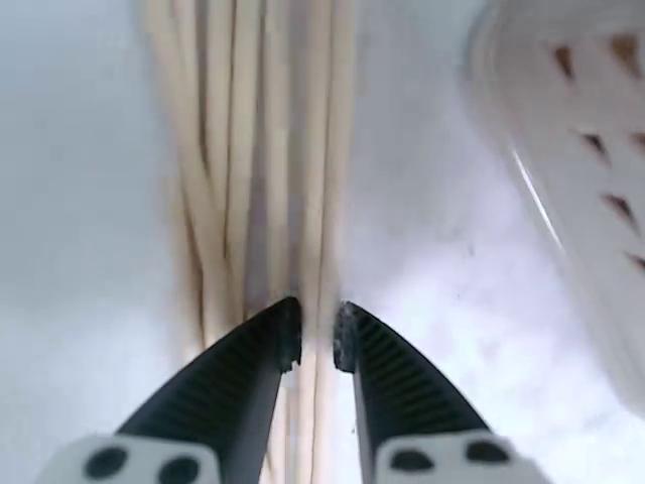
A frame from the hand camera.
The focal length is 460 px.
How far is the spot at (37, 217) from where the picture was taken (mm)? around 139 mm
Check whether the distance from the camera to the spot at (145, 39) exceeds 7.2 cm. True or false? true
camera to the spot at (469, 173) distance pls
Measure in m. around 0.145 m
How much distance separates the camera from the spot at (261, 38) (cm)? around 12.3 cm
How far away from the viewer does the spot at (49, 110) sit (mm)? around 131 mm
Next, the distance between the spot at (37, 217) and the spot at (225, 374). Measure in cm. around 8.3 cm
